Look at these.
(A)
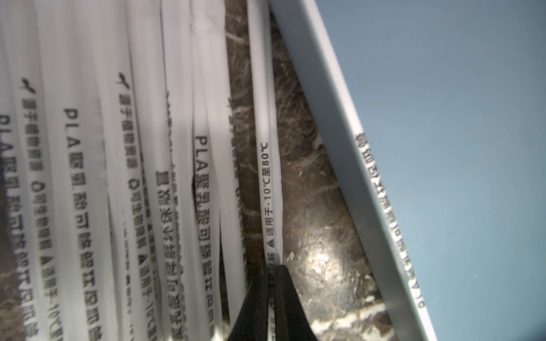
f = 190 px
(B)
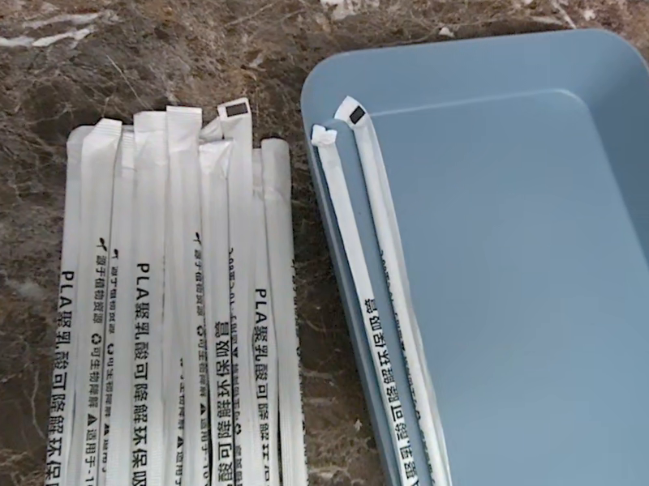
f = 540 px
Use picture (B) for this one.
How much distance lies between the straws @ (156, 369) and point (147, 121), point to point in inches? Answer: About 4.0 inches, straight-line.
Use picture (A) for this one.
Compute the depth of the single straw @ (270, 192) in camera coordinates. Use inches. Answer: Approximately 3.5 inches.
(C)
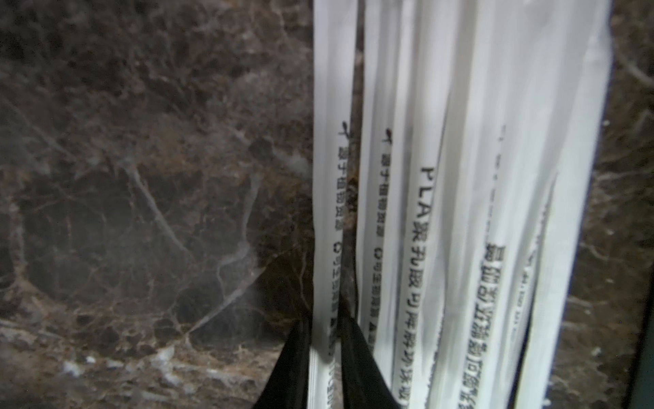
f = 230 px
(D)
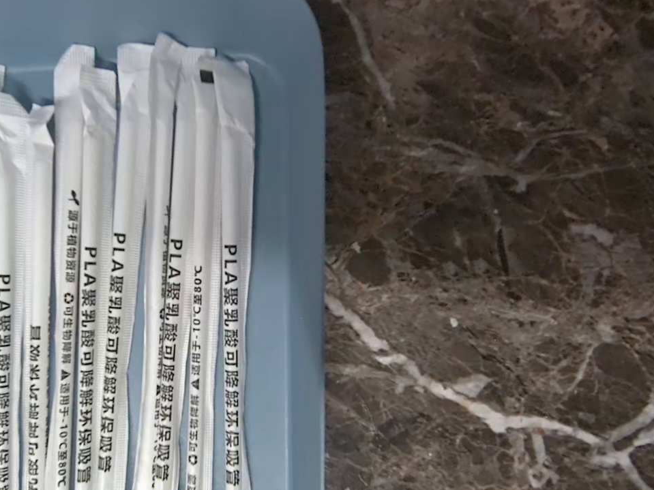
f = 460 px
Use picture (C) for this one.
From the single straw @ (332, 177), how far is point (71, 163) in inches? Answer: Roughly 3.6 inches.
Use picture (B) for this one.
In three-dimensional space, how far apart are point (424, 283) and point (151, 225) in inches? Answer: Around 4.9 inches, point to point.
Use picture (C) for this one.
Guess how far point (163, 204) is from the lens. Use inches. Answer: About 3.3 inches.
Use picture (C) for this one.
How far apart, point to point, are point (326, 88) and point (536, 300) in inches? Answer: Best guess: 4.0 inches.
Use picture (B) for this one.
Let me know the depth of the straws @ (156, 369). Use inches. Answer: About 9.0 inches from the camera.
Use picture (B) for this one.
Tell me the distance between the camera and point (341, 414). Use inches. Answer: It's roughly 9.4 inches from the lens.
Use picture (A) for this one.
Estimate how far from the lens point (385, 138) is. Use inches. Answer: The depth is 3.5 inches.
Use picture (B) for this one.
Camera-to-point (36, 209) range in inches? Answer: Roughly 9.8 inches from the viewpoint.
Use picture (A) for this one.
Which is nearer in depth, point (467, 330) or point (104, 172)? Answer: Point (104, 172) is the nearer one.
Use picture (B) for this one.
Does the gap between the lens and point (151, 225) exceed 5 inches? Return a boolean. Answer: True
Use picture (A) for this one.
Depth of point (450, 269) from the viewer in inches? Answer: 3.9 inches.
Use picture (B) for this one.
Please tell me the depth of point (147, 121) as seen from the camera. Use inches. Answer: It's about 10.0 inches away.
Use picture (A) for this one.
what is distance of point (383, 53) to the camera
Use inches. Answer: Looks like 3.4 inches.
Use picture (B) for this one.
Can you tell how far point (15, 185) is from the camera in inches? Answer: That's 9.9 inches.
